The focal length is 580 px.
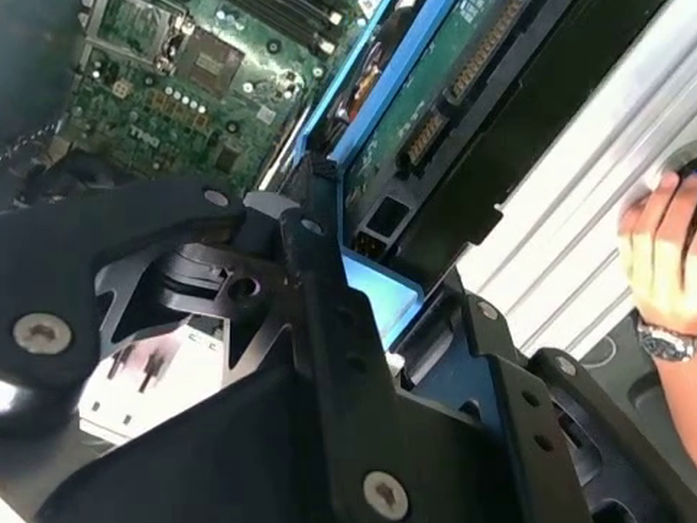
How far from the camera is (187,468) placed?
0.064 meters

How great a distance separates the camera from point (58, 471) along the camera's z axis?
6.3 cm

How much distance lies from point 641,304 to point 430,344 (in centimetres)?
47.6

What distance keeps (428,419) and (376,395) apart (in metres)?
0.015

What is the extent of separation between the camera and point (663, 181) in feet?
1.560

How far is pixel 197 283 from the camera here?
4.14 inches

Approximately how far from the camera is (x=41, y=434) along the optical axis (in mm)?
64

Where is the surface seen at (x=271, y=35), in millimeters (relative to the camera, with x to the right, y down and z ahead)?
(-58, -171, 427)

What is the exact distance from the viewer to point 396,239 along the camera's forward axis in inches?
5.24

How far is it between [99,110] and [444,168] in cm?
42.1

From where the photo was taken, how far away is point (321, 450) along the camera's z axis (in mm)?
67

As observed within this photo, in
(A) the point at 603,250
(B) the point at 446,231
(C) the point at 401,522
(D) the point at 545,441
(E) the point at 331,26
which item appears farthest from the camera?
(A) the point at 603,250

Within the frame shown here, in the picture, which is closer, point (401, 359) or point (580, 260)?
point (401, 359)

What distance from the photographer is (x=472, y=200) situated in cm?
12.7

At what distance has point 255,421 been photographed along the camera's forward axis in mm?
74

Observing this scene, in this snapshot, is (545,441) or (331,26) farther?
(331,26)

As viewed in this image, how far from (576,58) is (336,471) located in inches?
3.57

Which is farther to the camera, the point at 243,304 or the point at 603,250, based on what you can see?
the point at 603,250

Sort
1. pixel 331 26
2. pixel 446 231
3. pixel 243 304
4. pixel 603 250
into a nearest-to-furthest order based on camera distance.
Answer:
pixel 243 304 → pixel 446 231 → pixel 331 26 → pixel 603 250

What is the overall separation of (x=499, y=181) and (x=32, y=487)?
0.333 feet

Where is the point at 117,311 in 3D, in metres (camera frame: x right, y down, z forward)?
(-0.038, 0.008, 0.095)

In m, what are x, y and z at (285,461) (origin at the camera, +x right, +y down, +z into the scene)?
(-0.008, 0.025, 0.071)

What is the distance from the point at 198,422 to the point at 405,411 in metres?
0.032
